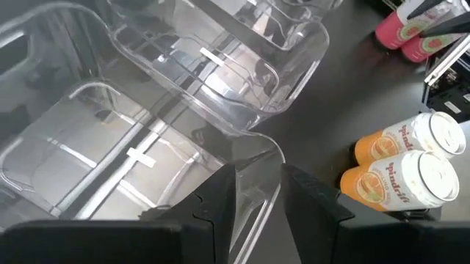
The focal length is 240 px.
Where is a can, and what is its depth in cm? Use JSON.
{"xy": [408, 182], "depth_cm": 25.4}
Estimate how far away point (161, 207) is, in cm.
26.5
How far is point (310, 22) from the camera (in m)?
0.299
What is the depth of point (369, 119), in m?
0.416
